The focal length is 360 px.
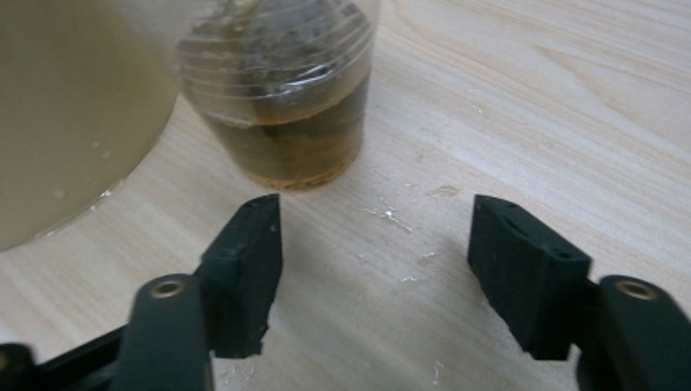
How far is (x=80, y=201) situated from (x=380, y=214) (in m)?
0.102

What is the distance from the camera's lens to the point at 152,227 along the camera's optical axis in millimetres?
120

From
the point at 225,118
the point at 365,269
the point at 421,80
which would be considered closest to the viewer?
the point at 225,118

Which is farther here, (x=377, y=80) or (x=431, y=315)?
(x=377, y=80)

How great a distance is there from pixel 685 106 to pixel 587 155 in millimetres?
48

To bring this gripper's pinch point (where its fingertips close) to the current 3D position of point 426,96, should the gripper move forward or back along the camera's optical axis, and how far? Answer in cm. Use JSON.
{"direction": "forward", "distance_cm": 3.0}

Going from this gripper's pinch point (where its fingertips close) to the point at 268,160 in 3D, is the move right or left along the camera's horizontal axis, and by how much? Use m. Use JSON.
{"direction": "left", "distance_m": 0.032}

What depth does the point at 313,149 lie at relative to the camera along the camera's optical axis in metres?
0.103

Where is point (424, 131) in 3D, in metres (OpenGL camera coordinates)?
(0.030, 0.024, -0.134)

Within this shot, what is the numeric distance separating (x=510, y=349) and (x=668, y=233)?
0.219ft

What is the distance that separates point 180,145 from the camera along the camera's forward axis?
0.443 ft

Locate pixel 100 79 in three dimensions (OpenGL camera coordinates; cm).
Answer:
(-7.3, 3.5, -10.4)

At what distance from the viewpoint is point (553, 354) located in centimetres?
6.9

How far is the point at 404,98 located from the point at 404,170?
0.110 feet

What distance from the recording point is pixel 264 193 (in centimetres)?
12.5

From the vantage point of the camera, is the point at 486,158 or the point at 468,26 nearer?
the point at 486,158

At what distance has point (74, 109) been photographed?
0.101 m

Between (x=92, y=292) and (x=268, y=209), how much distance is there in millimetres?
71

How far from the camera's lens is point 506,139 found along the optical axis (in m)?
0.132

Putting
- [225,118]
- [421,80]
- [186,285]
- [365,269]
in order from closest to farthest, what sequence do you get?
1. [186,285]
2. [225,118]
3. [365,269]
4. [421,80]

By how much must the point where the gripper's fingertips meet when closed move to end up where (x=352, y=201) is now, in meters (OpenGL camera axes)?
(-0.006, 0.004, -0.009)

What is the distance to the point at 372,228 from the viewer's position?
0.117m

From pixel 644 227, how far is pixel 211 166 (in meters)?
0.149

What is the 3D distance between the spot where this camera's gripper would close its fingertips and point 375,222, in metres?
0.006

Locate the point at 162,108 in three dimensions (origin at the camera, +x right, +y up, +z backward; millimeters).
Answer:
(-70, 33, -135)

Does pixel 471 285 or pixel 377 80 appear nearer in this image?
pixel 471 285

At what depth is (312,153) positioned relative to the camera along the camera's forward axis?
0.105 m
